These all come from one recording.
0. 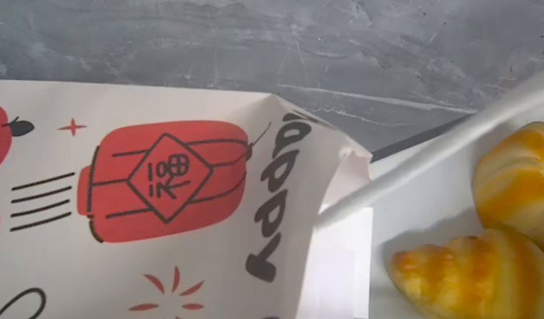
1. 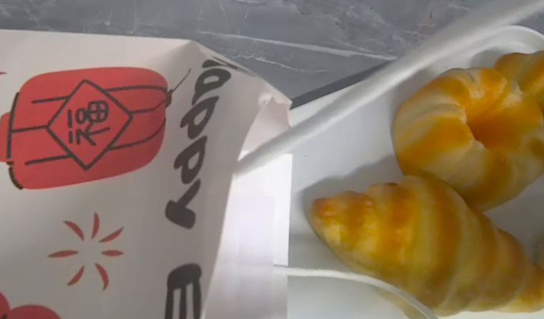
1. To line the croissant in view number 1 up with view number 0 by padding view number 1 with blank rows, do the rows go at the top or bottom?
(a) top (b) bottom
a
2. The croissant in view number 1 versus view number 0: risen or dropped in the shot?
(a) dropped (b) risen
b
